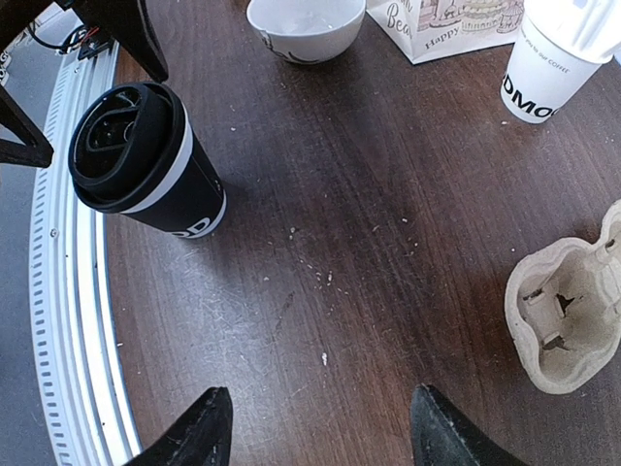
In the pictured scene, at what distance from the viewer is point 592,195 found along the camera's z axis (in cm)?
24.5

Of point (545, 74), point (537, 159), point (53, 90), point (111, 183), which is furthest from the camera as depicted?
point (53, 90)

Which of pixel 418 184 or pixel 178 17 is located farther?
pixel 178 17

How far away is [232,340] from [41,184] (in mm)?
326

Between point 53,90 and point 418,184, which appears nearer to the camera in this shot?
point 418,184

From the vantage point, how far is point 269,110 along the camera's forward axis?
1.000ft

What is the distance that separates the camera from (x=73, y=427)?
224 millimetres

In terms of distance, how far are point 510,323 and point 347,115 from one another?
224 mm

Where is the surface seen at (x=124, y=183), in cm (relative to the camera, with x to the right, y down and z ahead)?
(-10.3, -2.6, 15.7)

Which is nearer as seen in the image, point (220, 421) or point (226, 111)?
point (220, 421)

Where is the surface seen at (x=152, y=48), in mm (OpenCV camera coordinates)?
(-75, -84, 123)

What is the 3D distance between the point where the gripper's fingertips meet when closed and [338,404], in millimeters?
149

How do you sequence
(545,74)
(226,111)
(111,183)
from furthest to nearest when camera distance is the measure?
(226,111) → (545,74) → (111,183)

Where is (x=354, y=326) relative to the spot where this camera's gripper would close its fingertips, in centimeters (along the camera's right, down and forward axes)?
(2.8, 1.7, 14.5)

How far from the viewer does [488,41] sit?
301mm

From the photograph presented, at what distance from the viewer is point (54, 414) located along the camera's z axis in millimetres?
229

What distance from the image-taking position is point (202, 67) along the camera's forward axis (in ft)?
1.11

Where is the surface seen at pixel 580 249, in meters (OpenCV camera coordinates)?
(0.201, 0.015, 0.193)

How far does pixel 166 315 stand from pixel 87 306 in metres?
0.10

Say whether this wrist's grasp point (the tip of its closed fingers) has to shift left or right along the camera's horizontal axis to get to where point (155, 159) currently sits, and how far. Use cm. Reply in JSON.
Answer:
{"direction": "left", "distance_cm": 8.9}

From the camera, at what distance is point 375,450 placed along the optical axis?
20.6 centimetres

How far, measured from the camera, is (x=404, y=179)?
0.881 ft

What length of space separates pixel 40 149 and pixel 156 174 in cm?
8.3

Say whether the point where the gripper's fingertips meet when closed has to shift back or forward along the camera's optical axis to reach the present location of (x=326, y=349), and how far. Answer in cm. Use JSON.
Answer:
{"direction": "forward", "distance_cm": 14.2}

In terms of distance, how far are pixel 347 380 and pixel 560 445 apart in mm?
202

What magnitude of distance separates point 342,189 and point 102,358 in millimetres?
269

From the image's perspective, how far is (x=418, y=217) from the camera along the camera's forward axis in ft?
0.84
